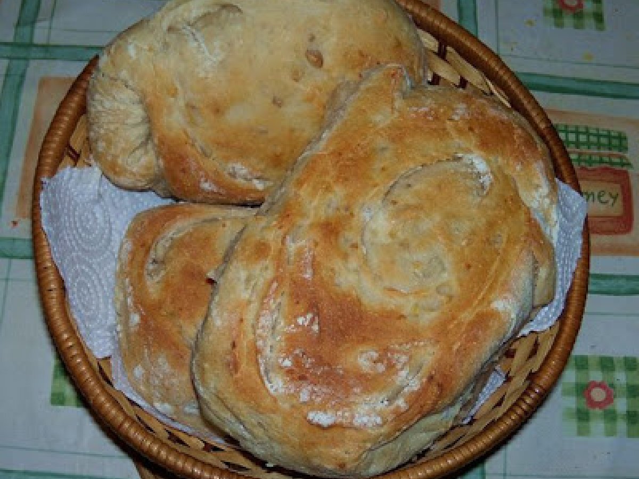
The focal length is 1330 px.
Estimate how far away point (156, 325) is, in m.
0.746
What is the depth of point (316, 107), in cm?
73.3
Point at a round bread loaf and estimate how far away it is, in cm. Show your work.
Position in the image: (169, 297)
Edge pixels: (153, 405), (184, 204)
Apparent size = sqrt((184 - 153)^2 + (405 - 204)^2) = 203 px
Real size ≈ 11.5 cm
Depth = focal length * real size / apparent size = 1330 * 11.5 / 203 = 75.3 cm
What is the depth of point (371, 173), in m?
0.682
